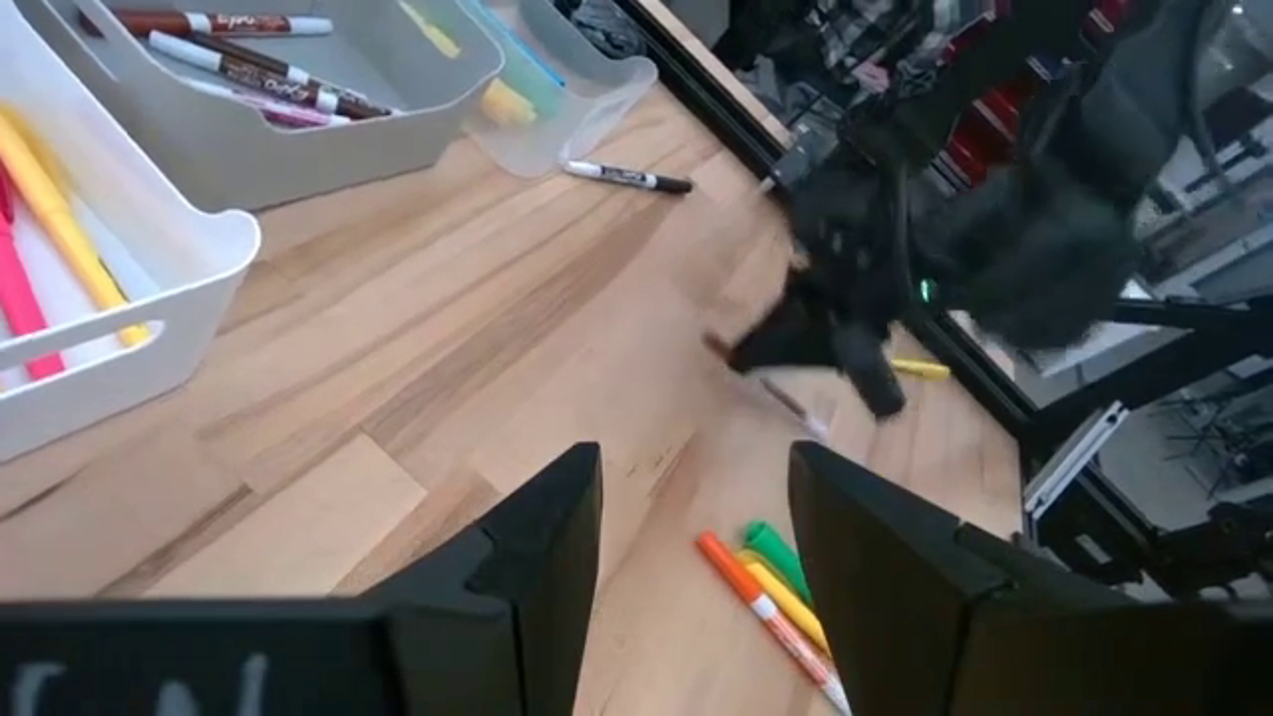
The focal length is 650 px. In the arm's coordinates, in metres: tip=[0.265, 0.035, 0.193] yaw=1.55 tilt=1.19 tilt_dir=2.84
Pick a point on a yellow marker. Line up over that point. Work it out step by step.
Yellow marker: pixel (54, 205)
Spot straight below the gripper: below the image
Offset right in the image ≈ -0.171 m
Offset up in the image ≈ 0.156 m
Image right, in the arm's axes = (cos(yaw), sin(yaw)) = (cos(1.55), sin(1.55)) = (0.021, 1.000)
Image up, in the arm's axes = (-sin(yaw), cos(yaw)) = (-1.000, 0.021)
Move = offset right × image right + offset up × image up = -0.171 × (0.021, 1.000) + 0.156 × (-1.000, 0.021) = (-0.160, -0.168) m
New position = tip + move = (0.265, 0.035) + (-0.160, -0.168) = (0.105, -0.133) m
Distance to move = √((-0.160)² + (-0.168)²) = 0.232 m
Lined up to begin with (within 0.02 m)? 0.232 ≥ 0.02, so no
